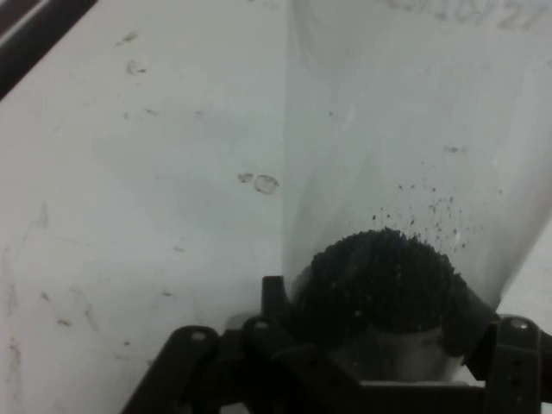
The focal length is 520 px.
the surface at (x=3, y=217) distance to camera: 23.6cm
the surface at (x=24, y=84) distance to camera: 30.5cm
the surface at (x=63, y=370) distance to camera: 18.8cm
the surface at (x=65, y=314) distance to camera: 20.3cm
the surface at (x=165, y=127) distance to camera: 28.4cm
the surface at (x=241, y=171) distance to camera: 26.2cm
